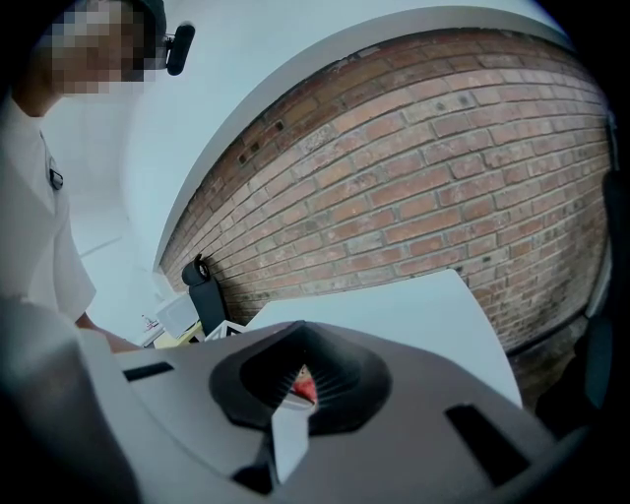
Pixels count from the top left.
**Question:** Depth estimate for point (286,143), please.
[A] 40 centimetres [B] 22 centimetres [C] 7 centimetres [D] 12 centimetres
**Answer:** [A]

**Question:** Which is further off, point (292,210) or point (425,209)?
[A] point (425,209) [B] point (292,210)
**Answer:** [B]

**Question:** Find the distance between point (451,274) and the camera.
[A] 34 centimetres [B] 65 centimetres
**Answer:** [A]

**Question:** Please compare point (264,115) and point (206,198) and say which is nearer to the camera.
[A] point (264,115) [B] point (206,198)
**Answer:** [A]

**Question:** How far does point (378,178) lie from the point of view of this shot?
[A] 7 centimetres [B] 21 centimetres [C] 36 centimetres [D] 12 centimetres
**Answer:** [C]

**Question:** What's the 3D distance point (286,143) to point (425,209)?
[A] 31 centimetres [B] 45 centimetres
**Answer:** [B]

